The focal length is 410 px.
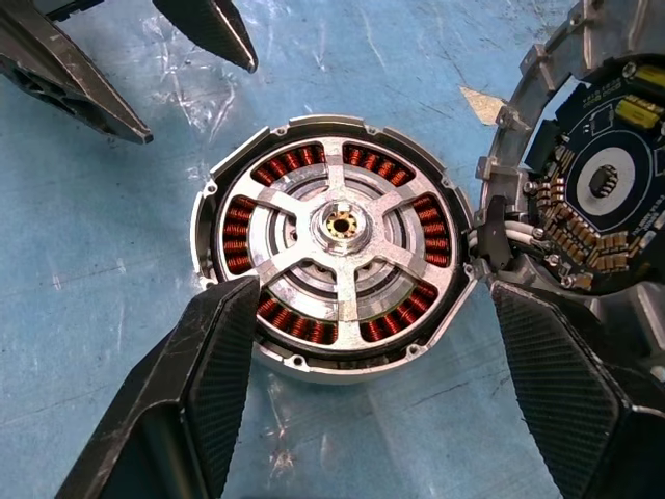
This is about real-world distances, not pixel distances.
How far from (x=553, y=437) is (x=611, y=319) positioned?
34mm

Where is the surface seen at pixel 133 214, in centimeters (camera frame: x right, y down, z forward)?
(-8.0, -1.6, 16.5)

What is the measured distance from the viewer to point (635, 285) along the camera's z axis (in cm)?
8.7

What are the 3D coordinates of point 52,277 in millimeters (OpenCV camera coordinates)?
(-103, 9, 150)

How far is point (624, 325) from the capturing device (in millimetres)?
89

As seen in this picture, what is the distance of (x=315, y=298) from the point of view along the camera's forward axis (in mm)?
125

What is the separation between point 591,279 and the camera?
10.0 centimetres

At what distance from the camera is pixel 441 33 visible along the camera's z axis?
0.237 m

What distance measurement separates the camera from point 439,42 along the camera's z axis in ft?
0.767

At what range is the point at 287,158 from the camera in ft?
0.471

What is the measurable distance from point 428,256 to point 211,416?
90 millimetres

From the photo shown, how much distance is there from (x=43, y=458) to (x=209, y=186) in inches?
3.94

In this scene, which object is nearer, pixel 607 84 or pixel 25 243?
pixel 607 84

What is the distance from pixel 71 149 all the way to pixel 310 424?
150 mm

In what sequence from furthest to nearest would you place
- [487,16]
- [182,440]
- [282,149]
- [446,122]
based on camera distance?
[487,16] → [446,122] → [282,149] → [182,440]

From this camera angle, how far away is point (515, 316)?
92mm

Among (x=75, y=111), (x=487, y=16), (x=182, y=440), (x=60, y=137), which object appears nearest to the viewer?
(x=182, y=440)

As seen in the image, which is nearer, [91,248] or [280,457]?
[280,457]

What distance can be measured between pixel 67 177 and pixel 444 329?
15.9 centimetres

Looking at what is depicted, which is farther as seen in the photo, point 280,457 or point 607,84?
point 280,457

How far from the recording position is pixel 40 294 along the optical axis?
0.146m

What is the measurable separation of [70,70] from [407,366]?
0.141 m

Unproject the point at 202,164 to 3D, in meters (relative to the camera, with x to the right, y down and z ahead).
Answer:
(-0.057, -0.039, 0.180)
